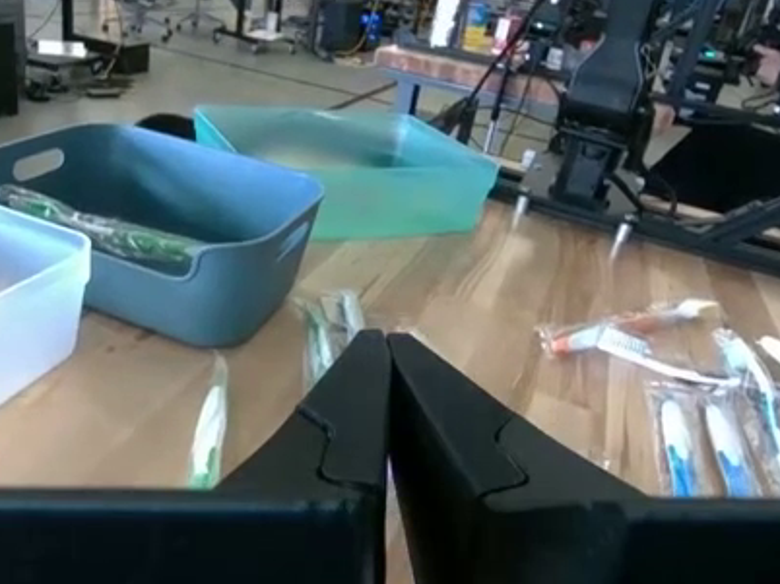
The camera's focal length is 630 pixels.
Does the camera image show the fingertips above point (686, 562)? yes
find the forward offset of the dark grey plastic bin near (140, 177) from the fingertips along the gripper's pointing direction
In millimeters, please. 397 millimeters
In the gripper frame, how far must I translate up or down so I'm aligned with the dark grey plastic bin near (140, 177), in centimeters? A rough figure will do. down: 5 centimeters
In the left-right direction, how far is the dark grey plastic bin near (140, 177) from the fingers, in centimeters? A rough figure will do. left: 16 centimeters
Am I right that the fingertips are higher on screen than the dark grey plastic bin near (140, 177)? no
